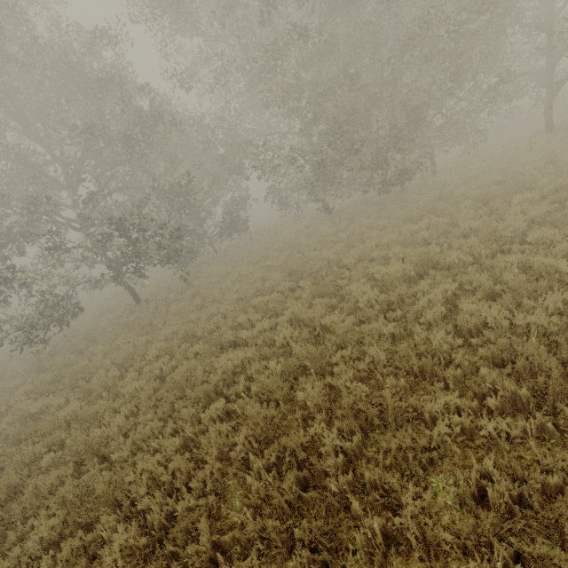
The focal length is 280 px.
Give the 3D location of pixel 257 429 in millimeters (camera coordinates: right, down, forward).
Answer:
(-431, 2387, 4672)

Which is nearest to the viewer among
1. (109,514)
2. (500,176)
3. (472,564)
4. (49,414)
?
(472,564)

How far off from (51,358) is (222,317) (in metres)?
11.1

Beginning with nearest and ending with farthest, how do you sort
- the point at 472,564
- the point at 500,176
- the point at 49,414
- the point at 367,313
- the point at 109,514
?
the point at 472,564 → the point at 109,514 → the point at 367,313 → the point at 49,414 → the point at 500,176

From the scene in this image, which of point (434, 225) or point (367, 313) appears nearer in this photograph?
point (367, 313)

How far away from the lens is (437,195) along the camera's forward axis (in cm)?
1393

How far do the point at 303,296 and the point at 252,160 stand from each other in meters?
12.8

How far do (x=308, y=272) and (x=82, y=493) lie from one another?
9022mm

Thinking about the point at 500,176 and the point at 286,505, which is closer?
the point at 286,505

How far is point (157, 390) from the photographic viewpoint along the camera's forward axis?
7.65 metres

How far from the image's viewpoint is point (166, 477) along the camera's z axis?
14.4ft

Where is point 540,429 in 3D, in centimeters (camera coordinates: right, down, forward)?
(299, 170, 330)

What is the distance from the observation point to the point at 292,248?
51.0 ft

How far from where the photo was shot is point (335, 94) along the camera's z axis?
15.4 metres

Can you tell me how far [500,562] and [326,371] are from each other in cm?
365

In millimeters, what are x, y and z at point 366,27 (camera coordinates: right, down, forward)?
(3460, -10828, 11969)

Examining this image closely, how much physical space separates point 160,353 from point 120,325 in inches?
314

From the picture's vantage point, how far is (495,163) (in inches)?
569

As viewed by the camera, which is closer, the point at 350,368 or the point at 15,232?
the point at 350,368

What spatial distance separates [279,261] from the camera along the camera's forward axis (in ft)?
44.0

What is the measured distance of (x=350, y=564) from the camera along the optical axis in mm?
2967

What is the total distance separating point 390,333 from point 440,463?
269cm

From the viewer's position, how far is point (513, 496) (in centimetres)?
281
